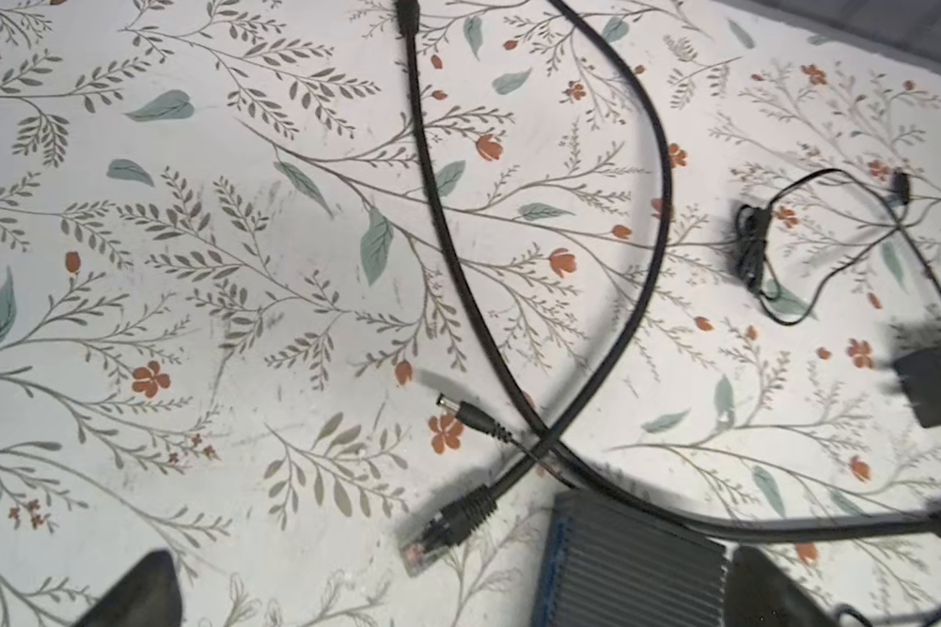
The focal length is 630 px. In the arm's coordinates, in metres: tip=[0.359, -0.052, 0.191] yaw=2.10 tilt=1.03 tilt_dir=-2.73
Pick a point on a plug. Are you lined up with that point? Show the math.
Plug: pixel (433, 535)
Going straight down, the gripper lands at: (359, 621)
Offset right in the picture ≈ 0.027 m
Offset up in the picture ≈ 0.027 m
Picture right, in the arm's axes = (cos(yaw), sin(yaw)) = (cos(2.10), sin(2.10)) = (-0.505, 0.863)
Picture up, in the arm's axes = (-sin(yaw), cos(yaw)) = (-0.863, -0.505)
Move = offset right × picture right + offset up × picture up = 0.027 × (-0.505, 0.863) + 0.027 × (-0.863, -0.505) = (-0.037, 0.010) m
Goal = tip + move = (0.359, -0.052) + (-0.037, 0.010) = (0.322, -0.042) m
Distance to move = √((-0.037)² + 0.010²) = 0.038 m
Lined up (within 0.02 m)? 0.038 ≥ 0.02, so no
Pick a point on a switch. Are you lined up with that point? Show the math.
Switch: pixel (621, 615)
Going straight down, the gripper lands at: (359, 621)
Offset right in the picture ≈ 0.098 m
Offset up in the picture ≈ 0.001 m
Picture right, in the arm's axes = (cos(yaw), sin(yaw)) = (cos(2.10), sin(2.10)) = (-0.505, 0.863)
Picture up, in the arm's axes = (-sin(yaw), cos(yaw)) = (-0.863, -0.505)
Move = offset right × picture right + offset up × picture up = 0.098 × (-0.505, 0.863) + 0.001 × (-0.863, -0.505) = (-0.050, 0.084) m
Goal = tip + move = (0.359, -0.052) + (-0.050, 0.084) = (0.309, 0.032) m
Distance to move = √((-0.050)² + 0.084²) = 0.098 m
Lined up (within 0.02 m)? 0.098 ≥ 0.02, so no
